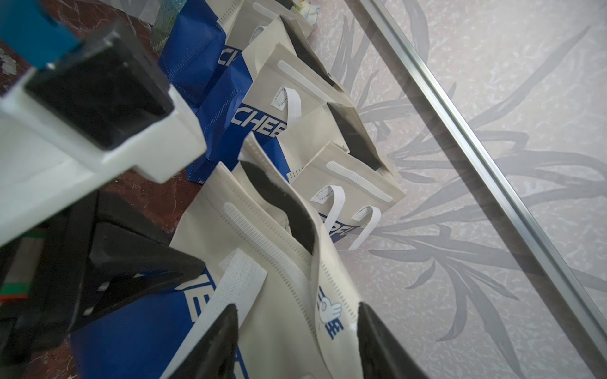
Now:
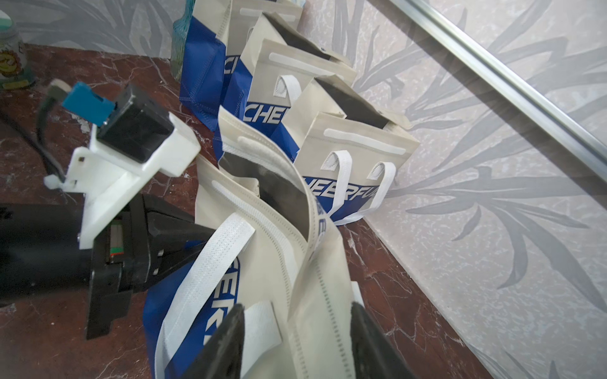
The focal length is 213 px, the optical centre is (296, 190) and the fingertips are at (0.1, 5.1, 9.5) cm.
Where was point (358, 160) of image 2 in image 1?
[349, 199]
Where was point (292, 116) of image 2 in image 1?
[291, 135]
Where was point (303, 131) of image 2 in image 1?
[299, 154]
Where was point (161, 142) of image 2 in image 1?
[146, 125]
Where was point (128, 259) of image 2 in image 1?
[33, 312]
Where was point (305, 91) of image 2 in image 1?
[313, 113]
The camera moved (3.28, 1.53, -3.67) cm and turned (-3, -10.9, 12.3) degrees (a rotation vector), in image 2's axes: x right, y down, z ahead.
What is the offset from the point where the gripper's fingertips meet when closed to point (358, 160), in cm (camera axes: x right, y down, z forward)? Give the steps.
Same point in image 1: (349, 199)
Lens distortion: small
With the camera's turn undone = (349, 199) rotated by (3, 10.9, -12.3) degrees = (394, 171)
Shift in x = 394 - 358 = 36 px
Pixels from centre = 394 - 296 = 98 px
Depth = (focal length × move right - pixels from centre × move ahead) / shift = (213 × 3.28 - 98 × (-3.67)) / 36 = (698.64 - (-359.66)) / 36 = 1058.3 / 36 = 29.4 cm
Right of the camera ≈ 8.5 cm
Down from the camera ≈ -3.9 cm
From the fingertips = (right, down, depth) - fingertips = (8.5, -3.9, 29.4) - (0.1, 5.1, 9.5) = (8.4, -9.0, 19.9) cm
Between the fingers? no
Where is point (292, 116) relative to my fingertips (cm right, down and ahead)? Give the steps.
Same point in image 1: (291, 135)
Lens distortion: small
With the camera's turn undone = (291, 135) rotated by (3, 10.9, -12.3) degrees = (319, 120)
Shift in x = 319 - 292 = 27 px
Pixels from centre = 319 - 296 = 23 px
Depth = (focal length × move right - pixels from centre × move ahead) / shift = (213 × 3.28 - 23 × (-3.67)) / 27 = (698.64 - (-84.41)) / 27 = 783.05 / 27 = 29.0 cm
Right of the camera ≈ -0.5 cm
Down from the camera ≈ -9.5 cm
From the fingertips = (right, down, depth) - fingertips = (-0.5, -9.5, 29.0) - (0.1, 5.1, 9.5) = (-0.6, -14.6, 19.5) cm
Between the fingers? no
